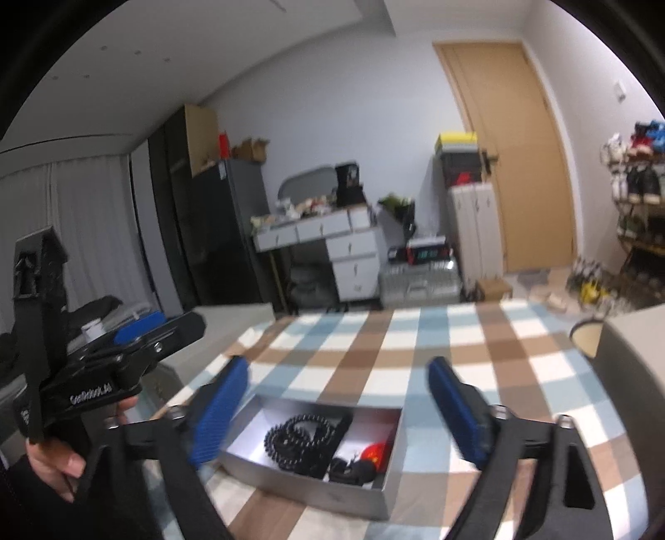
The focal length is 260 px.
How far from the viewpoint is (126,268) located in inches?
97.24

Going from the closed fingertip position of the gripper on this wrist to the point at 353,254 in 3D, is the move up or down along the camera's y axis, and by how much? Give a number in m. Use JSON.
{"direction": "up", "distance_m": 0.270}

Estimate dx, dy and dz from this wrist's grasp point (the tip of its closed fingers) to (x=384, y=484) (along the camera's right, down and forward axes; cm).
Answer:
(3.1, 10.4, 1.3)

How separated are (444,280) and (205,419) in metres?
1.42

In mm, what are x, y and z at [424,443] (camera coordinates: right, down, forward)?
(94, 170, 234)

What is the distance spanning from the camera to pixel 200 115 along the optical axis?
1.98 meters

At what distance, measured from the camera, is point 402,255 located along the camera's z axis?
153.9 cm

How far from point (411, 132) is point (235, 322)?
1.92 meters

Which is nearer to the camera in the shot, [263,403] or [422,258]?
[263,403]

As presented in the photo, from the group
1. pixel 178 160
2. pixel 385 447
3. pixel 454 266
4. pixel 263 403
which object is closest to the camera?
pixel 385 447

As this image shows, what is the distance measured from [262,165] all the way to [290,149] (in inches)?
13.23

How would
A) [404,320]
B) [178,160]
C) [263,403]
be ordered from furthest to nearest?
[178,160]
[404,320]
[263,403]

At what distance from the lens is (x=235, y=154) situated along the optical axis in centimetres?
208.9

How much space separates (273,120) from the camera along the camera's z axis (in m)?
2.02

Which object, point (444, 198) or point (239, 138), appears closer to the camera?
point (444, 198)

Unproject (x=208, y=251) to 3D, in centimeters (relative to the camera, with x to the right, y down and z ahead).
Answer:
(-121.8, -35.0, 215.3)

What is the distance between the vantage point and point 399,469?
189mm

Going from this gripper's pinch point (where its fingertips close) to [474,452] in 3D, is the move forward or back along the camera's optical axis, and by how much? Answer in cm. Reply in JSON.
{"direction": "back", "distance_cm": 7.1}

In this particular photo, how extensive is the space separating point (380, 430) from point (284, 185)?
2255 millimetres

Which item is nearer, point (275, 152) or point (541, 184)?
point (541, 184)

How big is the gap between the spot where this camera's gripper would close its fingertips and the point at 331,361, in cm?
34.1

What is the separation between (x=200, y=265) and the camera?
229.7 cm

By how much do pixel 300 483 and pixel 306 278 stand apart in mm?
1962

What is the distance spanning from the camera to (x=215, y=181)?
6.114 feet

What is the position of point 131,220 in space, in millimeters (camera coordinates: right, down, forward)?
(-2695, -882, 2429)

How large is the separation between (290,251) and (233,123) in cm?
158.2

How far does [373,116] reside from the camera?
176.3 centimetres
